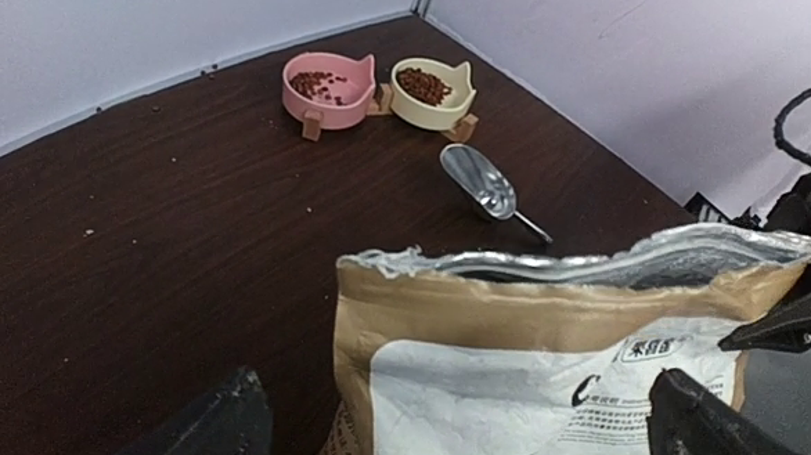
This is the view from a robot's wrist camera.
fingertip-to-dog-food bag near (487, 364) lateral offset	right 1 centimetre
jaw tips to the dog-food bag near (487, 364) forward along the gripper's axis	4 centimetres
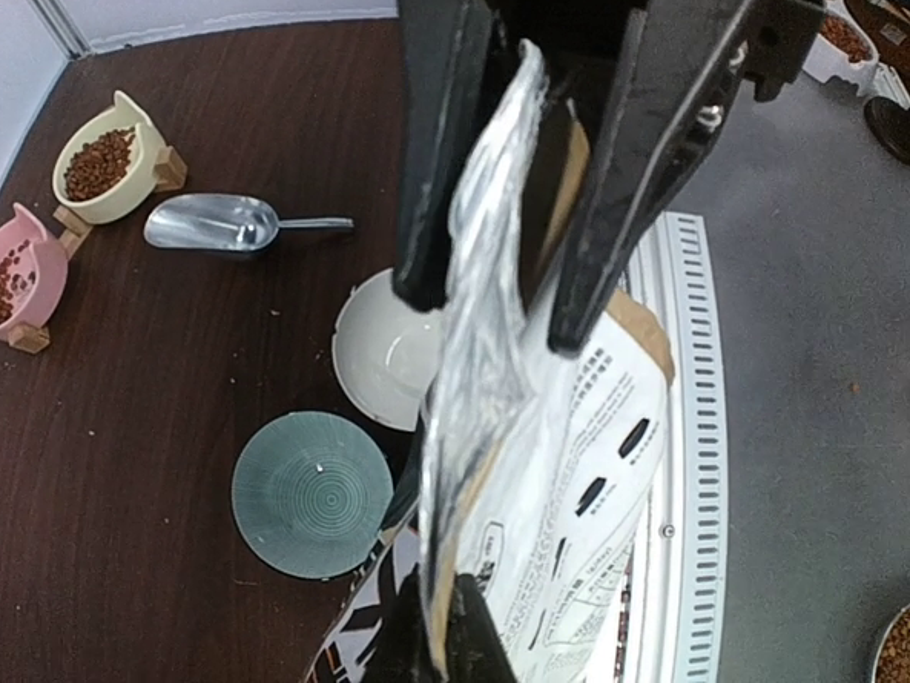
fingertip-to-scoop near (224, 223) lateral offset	left 18 centimetres
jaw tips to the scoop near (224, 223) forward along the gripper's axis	34 centimetres
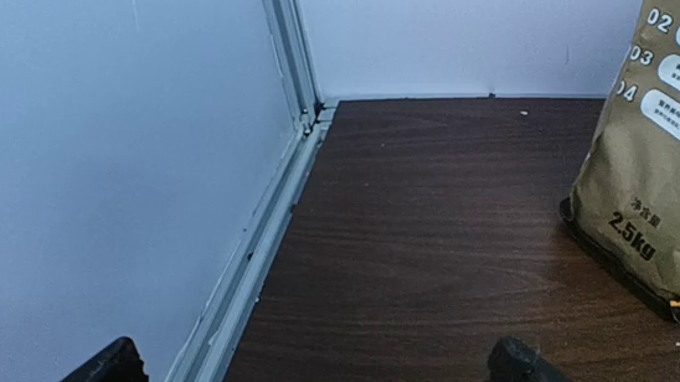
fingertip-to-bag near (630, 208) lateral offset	right 18 centimetres
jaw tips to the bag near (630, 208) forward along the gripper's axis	10 centimetres
